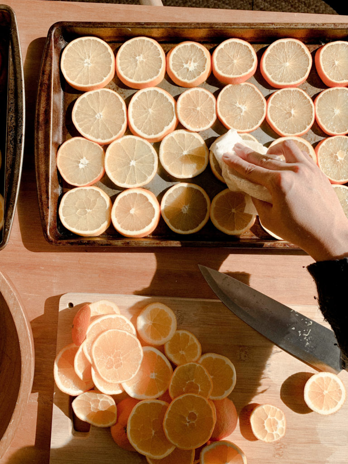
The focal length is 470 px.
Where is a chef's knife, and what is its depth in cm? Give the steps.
Pixel: (277, 322)
Edge pixels: (198, 265), (343, 366)
Span in pixels = √((343 − 198)² + (366 − 265)²) = 177 px
Physical span ≈ 21.0 cm
Distance from the camera = focal length × physical span / span in pixels = 470 × 21.0 / 177 = 55.8 cm
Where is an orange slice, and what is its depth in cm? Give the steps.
Pixel: (149, 429)
Edge pixels: (143, 400), (154, 458)
Span in pixels = √((154 − 143)² + (458 − 400)²) = 59 px
Physical span ≈ 6.8 cm
Distance from the camera = focal length × physical span / span in pixels = 470 × 6.8 / 59 = 54.2 cm
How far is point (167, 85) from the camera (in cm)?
60.1
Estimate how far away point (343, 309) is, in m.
0.469
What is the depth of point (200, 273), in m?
0.587
